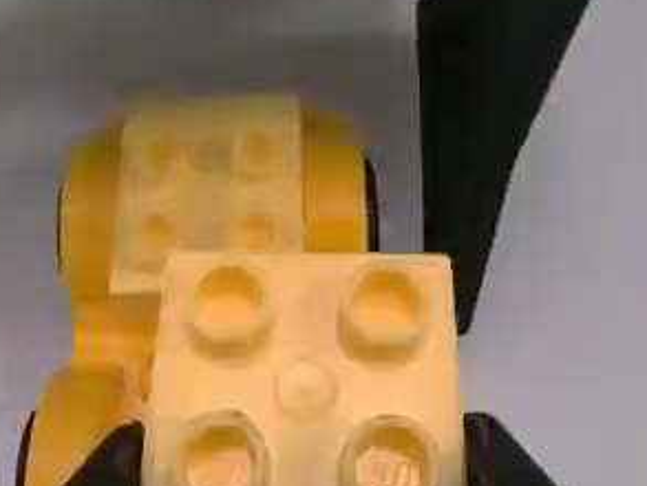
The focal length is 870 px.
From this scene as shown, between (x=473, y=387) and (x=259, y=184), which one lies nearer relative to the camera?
(x=259, y=184)

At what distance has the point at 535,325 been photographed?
182 millimetres

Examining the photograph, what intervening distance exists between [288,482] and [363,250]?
0.230 ft

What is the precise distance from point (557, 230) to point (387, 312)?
10.8cm

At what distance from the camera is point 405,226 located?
0.191 m

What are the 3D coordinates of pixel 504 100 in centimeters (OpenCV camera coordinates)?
(3.0, -2.4, 14.1)

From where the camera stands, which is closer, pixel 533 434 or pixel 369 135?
pixel 533 434

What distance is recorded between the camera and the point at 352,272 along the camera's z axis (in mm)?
95

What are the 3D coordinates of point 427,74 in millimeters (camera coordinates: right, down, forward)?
(21, -35, 175)

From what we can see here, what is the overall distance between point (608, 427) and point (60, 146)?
0.431ft

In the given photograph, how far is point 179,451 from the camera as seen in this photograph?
8.5 cm

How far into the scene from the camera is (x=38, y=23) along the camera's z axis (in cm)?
21.1

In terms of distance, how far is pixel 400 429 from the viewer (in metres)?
0.087

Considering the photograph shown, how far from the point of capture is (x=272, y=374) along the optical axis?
0.297ft

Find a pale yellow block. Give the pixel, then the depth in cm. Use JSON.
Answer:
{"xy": [305, 389], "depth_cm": 8.9}

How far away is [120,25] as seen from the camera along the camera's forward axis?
212 mm

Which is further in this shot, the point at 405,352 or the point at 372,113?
the point at 372,113

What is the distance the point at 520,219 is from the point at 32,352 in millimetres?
107
